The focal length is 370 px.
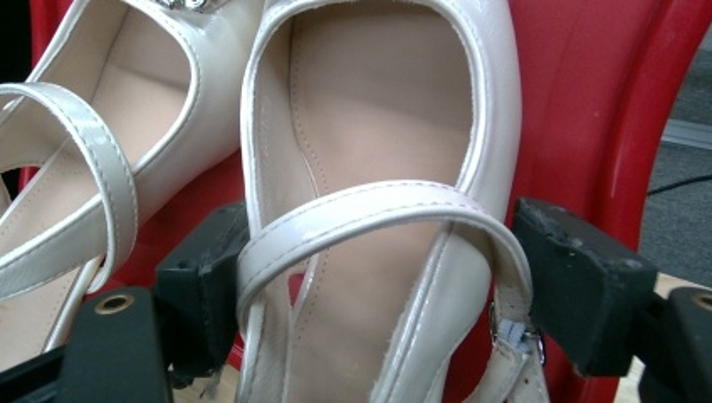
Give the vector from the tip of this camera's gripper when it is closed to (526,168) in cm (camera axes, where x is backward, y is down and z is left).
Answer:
(-0.5, -1.9, -4.6)

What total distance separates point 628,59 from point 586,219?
0.048 m

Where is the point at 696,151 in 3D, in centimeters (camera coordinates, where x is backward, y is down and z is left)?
(-105.5, -14.7, -99.6)

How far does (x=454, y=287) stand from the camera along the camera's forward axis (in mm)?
70

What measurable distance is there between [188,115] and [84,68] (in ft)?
0.223

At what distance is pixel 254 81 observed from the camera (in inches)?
3.51

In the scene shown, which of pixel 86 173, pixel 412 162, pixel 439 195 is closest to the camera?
pixel 439 195

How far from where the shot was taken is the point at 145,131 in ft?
0.488

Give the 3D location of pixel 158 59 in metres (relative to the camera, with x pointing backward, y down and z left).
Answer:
(-0.145, -0.057, 0.078)

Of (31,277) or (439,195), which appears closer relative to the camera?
(439,195)

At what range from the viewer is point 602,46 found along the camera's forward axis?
10.5 cm

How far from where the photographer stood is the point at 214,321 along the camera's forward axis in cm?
6.9

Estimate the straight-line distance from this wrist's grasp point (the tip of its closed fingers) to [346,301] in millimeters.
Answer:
30

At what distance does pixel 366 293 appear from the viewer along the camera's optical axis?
0.119 metres

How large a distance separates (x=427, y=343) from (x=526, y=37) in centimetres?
9.6

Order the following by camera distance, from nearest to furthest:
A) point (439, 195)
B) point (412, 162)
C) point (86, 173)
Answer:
point (439, 195) → point (412, 162) → point (86, 173)

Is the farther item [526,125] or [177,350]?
[526,125]

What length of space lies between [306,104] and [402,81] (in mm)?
29

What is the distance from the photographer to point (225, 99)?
4.72 inches

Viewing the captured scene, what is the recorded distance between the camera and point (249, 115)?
8.8cm

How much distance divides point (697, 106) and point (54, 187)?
5.024 feet

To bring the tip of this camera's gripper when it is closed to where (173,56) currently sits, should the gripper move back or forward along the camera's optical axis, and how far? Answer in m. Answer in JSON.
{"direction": "forward", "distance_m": 0.029}

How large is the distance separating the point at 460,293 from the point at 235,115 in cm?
9.7

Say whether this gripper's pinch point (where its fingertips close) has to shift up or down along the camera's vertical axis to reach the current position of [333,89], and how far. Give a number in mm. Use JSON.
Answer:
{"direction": "up", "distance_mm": 41}

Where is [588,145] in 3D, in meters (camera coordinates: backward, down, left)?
(-0.110, -0.017, -0.071)

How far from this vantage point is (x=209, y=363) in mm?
70

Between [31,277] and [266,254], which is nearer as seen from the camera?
[266,254]
